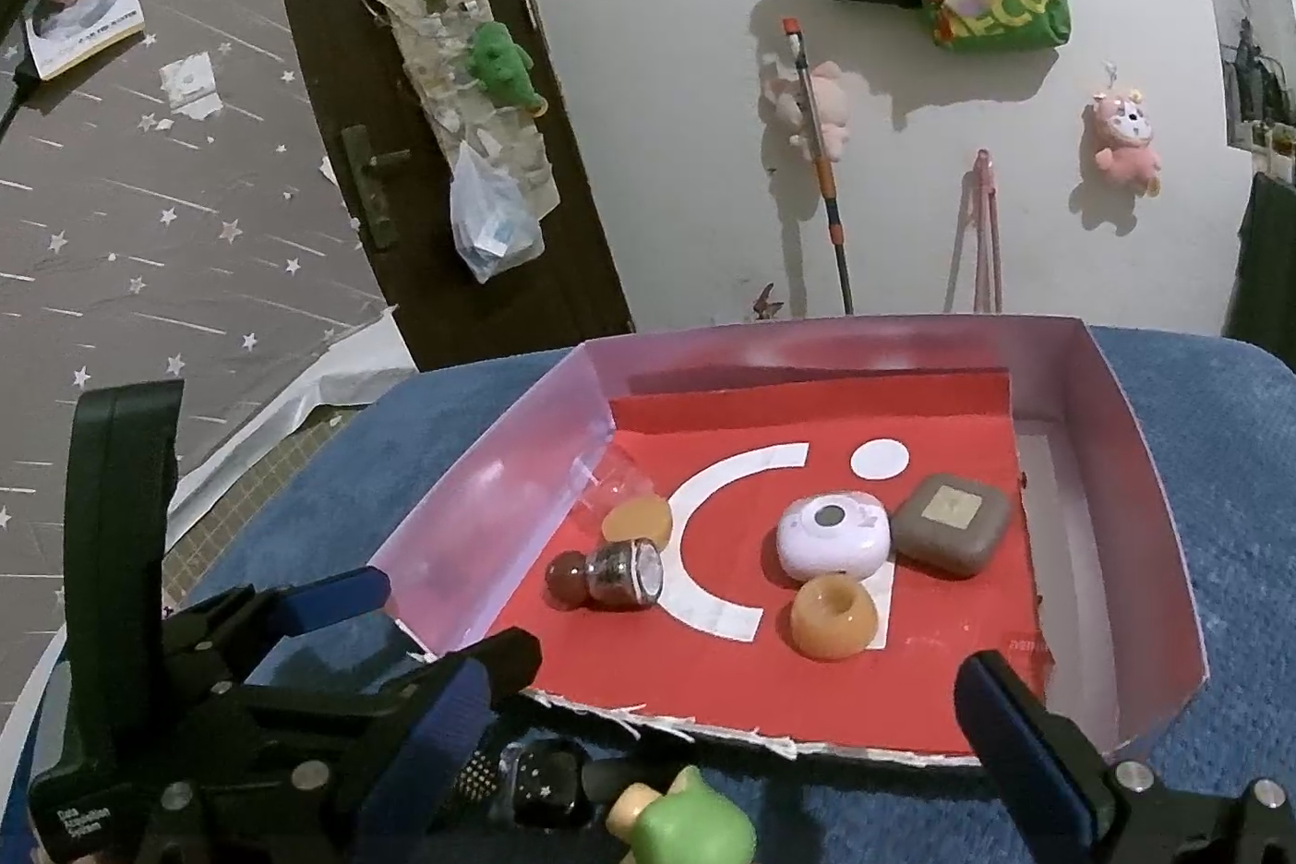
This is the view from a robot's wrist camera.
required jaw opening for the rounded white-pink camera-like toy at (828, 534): 0.05 meters
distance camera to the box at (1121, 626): 0.17 meters
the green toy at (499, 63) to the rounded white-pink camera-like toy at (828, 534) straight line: 1.27 meters
